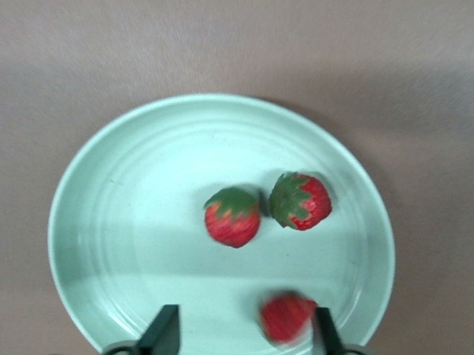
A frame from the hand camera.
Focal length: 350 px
How far across, left or right, is the round shallow plate @ 131,248 from the jaws (cm)? Round it. Answer: Left 8 centimetres
What is the current distance between the fingertips and the small red strawberry @ 299,201 (cm)? Round it. Answer: About 7 centimetres
What forward distance along the approach axis separates the fingertips from the round shallow plate @ 131,248 (cm)? Round it. Answer: About 6 centimetres
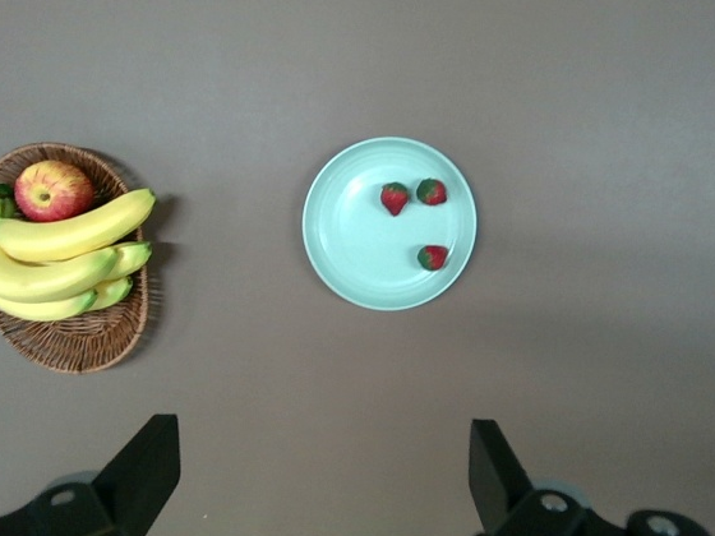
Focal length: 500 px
How far across, left or right, is the small red strawberry @ 393,192 from the jaws (cm)? Round it. Answer: Right 5 centimetres
What is the current distance between the fingertips and the round shallow plate @ 361,249 (cm)? Round it. Answer: About 44 centimetres
What forward distance along the approach axis separates the fingertips from the small red strawberry @ 393,192 (cm)? Round it. Answer: About 40 centimetres
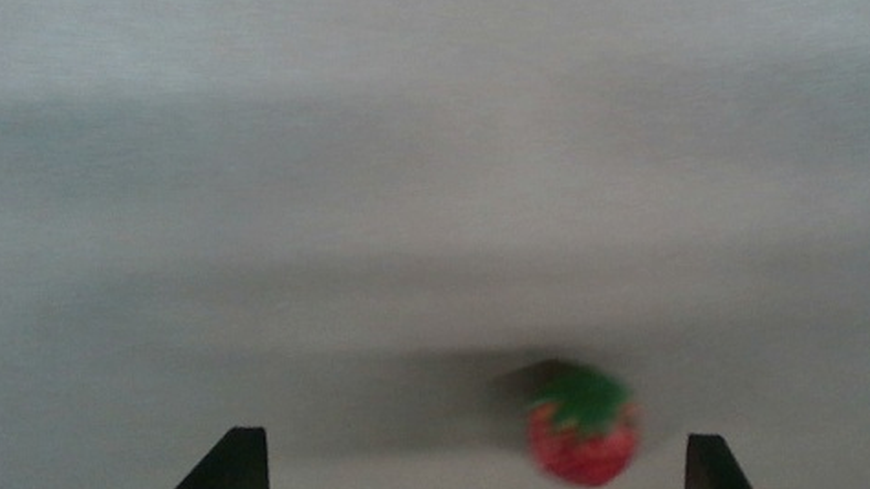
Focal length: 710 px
How far across, left or right, is the small red strawberry @ 583,418 from the jaws (cm)? Round it. Answer: Right 3 centimetres
